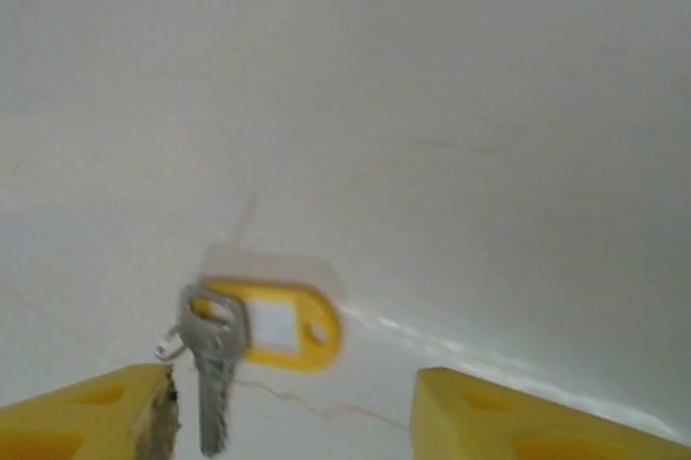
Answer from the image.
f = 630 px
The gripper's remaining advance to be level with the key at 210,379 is 0.064 m.
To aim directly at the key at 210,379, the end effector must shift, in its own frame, down.
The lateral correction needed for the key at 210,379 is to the left.
